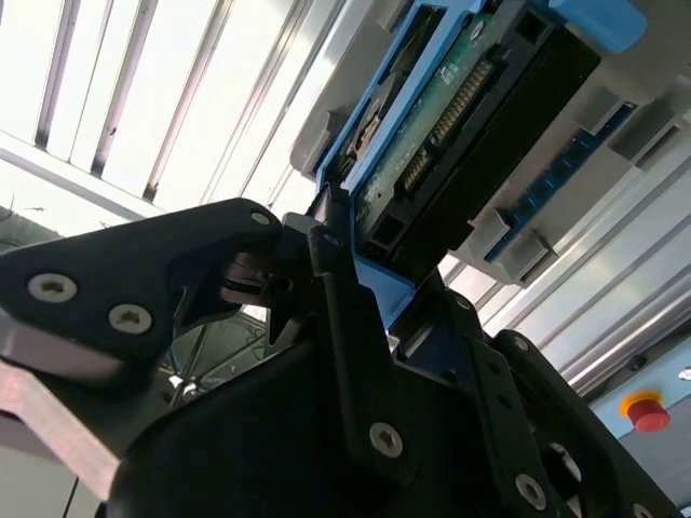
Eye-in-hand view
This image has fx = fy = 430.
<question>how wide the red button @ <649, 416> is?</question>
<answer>0.027 meters.</answer>
